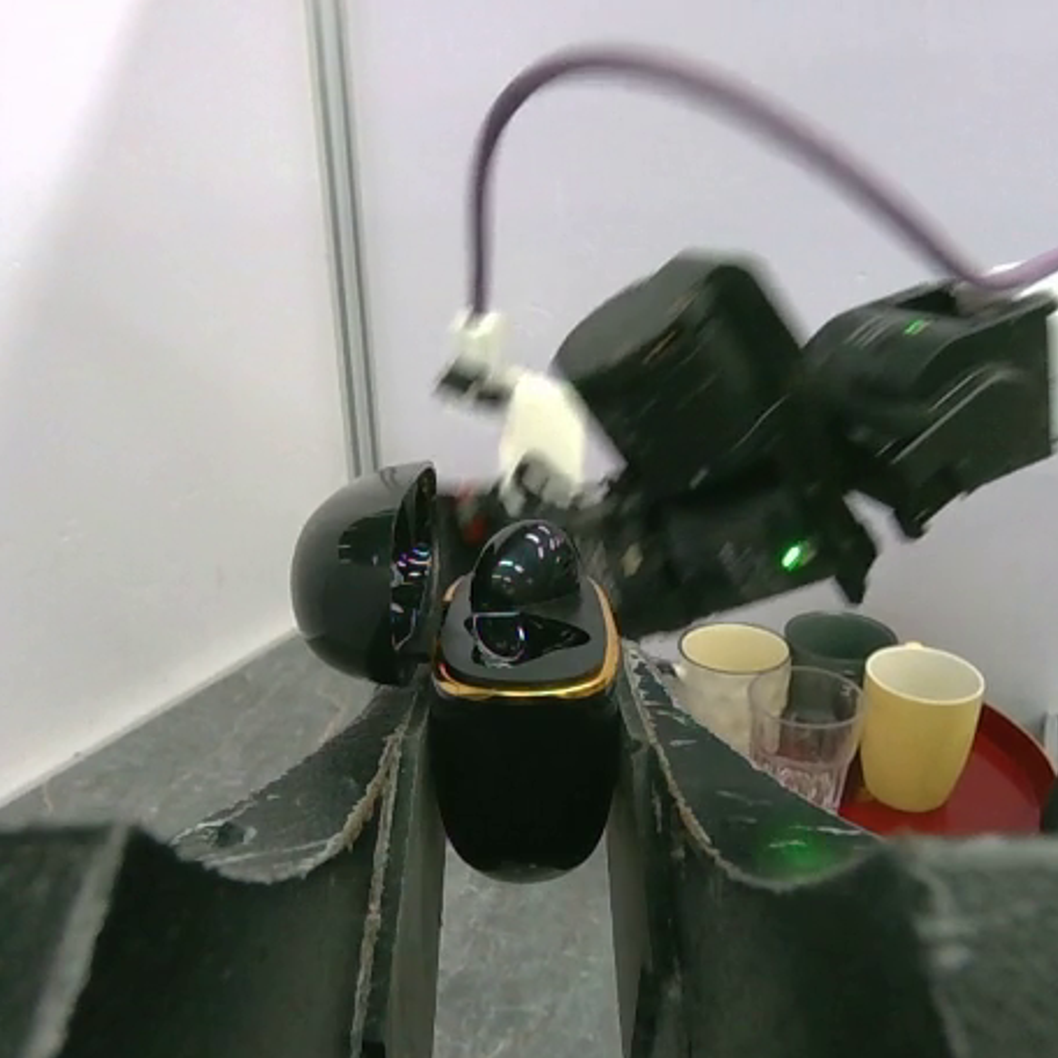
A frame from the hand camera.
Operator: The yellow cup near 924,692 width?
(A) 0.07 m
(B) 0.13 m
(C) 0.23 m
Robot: (A) 0.07 m
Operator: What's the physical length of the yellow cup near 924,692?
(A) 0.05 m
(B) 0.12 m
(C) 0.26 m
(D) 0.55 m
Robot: (B) 0.12 m
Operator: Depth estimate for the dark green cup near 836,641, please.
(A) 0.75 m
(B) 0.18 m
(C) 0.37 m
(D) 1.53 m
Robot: (A) 0.75 m
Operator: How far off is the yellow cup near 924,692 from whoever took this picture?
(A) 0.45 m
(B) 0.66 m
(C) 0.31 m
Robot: (B) 0.66 m
